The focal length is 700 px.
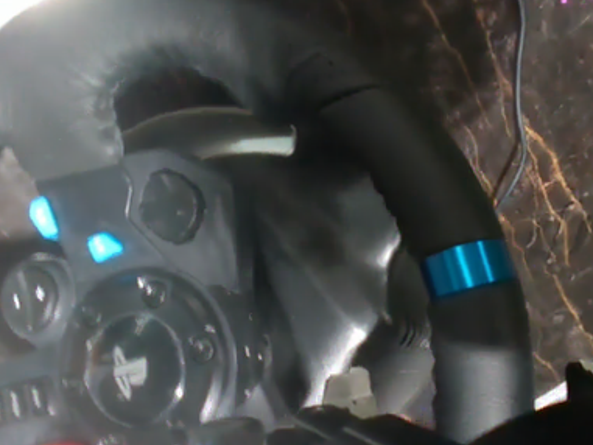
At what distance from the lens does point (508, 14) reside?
0.404 metres

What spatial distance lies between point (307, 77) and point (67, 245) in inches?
4.48

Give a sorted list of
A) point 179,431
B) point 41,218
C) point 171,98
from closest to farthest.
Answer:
point 179,431 → point 41,218 → point 171,98

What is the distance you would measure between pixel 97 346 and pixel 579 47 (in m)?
0.330

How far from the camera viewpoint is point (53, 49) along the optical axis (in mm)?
263

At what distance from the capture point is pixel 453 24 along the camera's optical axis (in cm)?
40.0

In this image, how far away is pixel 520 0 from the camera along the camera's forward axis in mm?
402

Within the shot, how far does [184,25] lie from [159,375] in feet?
0.400

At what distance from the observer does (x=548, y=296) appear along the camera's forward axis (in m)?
0.503

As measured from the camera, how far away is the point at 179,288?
10.01 inches

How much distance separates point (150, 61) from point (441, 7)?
20.1 centimetres

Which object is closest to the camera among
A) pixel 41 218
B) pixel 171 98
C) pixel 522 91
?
pixel 41 218

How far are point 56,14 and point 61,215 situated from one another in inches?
2.86

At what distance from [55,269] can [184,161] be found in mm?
67

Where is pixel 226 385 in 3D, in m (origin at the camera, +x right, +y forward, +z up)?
(-0.024, 0.249, -0.057)

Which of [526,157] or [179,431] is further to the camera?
[526,157]

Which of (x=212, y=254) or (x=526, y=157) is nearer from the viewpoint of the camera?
(x=212, y=254)

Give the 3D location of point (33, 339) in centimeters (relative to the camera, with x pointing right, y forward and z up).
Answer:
(-10.1, 27.9, -4.5)

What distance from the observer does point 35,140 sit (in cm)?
27.2

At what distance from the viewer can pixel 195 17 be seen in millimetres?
242

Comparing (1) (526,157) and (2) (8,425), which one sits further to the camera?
(1) (526,157)

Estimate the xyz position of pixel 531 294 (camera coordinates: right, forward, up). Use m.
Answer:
(0.170, 0.499, -0.052)

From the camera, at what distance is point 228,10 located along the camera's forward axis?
0.236m
